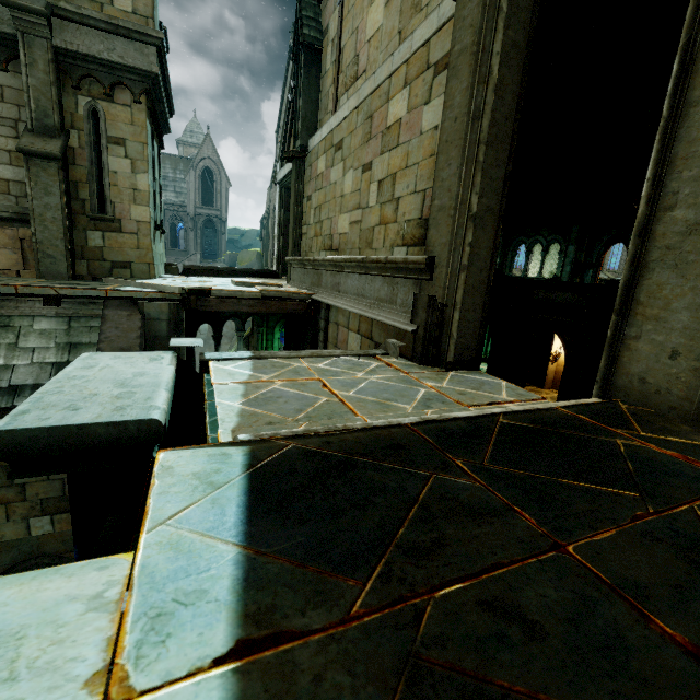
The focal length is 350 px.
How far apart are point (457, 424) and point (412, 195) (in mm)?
4439

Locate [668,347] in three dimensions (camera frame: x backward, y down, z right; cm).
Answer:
(-223, -2, 204)

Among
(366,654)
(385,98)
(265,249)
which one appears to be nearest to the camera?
(366,654)

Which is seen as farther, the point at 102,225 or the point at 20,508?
the point at 102,225

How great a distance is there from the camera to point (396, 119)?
570 centimetres

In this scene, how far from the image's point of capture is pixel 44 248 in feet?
23.2

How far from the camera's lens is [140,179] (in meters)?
7.85

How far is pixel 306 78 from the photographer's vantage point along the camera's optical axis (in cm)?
990

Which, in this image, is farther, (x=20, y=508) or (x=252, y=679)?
(x=20, y=508)

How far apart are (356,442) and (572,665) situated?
963mm

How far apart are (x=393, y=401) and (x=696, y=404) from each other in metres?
1.99

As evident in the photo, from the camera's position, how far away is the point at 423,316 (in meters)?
4.30

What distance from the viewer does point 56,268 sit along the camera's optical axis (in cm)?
722

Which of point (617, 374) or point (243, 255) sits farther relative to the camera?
point (243, 255)

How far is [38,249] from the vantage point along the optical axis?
23.1 ft

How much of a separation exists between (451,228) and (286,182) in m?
11.2

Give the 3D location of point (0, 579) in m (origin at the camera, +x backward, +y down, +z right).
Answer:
(-0.78, 0.51, -0.78)

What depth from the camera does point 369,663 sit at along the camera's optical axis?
67 cm

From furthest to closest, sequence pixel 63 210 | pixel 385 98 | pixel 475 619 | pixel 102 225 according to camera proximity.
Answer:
pixel 102 225 > pixel 63 210 > pixel 385 98 > pixel 475 619

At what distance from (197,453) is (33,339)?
266 inches

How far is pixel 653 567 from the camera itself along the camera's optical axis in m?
0.97

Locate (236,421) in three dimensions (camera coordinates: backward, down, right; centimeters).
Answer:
(-251, 51, -81)

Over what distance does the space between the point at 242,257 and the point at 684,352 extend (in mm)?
44192
